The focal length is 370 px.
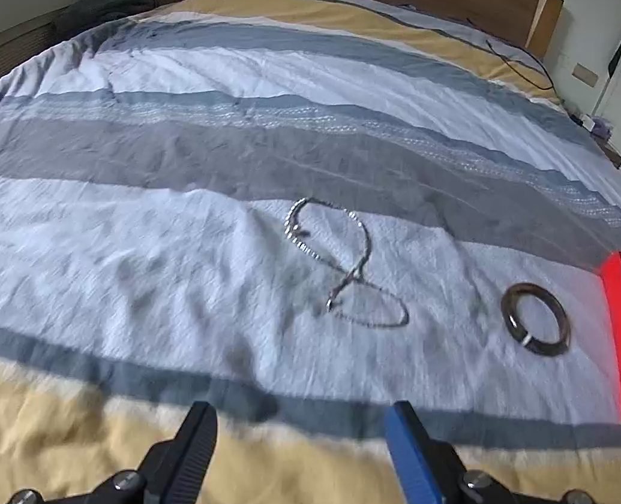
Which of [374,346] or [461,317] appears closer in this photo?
[374,346]

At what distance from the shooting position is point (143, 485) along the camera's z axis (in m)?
0.065

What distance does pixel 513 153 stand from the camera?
0.541 metres

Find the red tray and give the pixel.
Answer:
[620,328]

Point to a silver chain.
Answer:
[347,262]

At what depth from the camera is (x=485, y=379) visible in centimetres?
22.7

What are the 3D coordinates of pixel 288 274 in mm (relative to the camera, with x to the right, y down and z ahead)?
(-16, 16, 263)

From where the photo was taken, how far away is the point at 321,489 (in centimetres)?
16.2

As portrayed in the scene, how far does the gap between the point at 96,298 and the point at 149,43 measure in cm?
85.3

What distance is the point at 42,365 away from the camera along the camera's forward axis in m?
0.183

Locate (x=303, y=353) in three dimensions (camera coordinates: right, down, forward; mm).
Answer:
(-4, 62, 220)

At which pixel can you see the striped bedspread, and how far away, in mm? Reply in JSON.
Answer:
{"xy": [128, 244], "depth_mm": 265}

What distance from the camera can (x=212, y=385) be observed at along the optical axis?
197mm

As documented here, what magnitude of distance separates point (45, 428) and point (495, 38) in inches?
68.30

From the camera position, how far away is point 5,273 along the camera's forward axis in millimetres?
225

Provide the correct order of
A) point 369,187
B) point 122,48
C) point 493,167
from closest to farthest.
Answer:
1. point 369,187
2. point 493,167
3. point 122,48

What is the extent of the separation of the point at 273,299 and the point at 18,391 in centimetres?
18.4

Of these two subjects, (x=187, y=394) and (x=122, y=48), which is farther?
(x=122, y=48)

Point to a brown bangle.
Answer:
(537, 322)

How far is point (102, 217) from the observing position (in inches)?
11.23

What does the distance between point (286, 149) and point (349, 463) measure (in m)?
0.322
